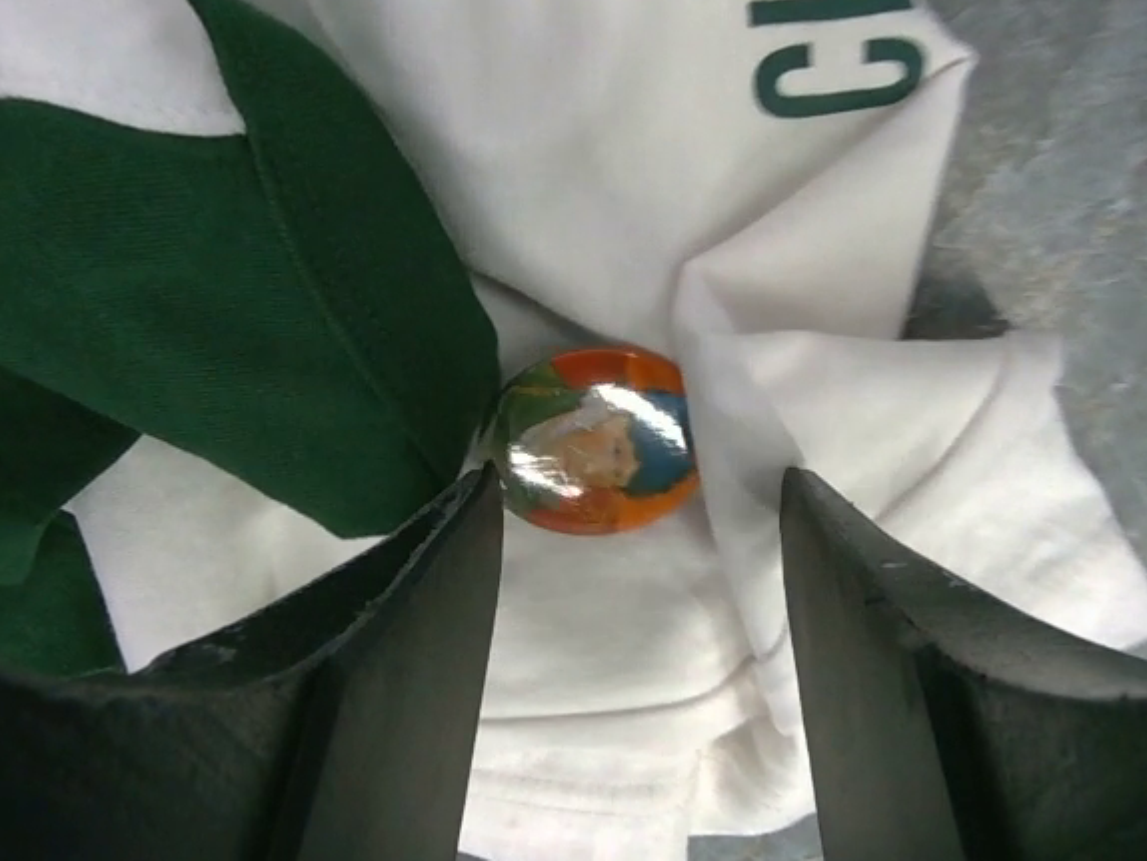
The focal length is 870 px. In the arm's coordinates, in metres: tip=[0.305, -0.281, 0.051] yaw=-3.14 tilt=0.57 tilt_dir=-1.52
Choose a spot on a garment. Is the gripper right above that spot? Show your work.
Garment: at (660, 76)
Going straight down, the gripper lands at: (643, 466)
Offset right in the picture ≈ 0.003 m
Offset up in the picture ≈ 0.068 m
Picture right, in the arm's axes = (cos(yaw), sin(yaw)) = (cos(-3.14), sin(-3.14)) = (-1.000, -0.002)
Picture up, in the arm's axes = (-sin(yaw), cos(yaw)) = (0.002, -1.000)
Move = offset right × picture right + offset up × picture up = 0.003 × (-1.000, -0.002) + 0.068 × (0.002, -1.000) = (-0.003, -0.068) m
Goal = tip + move = (0.305, -0.281) + (-0.003, -0.068) = (0.302, -0.349) m
Length of the move = √((-0.003)² + (-0.068)²) = 0.068 m
Lined up (within 0.02 m)? 0.068 ≥ 0.02, so no
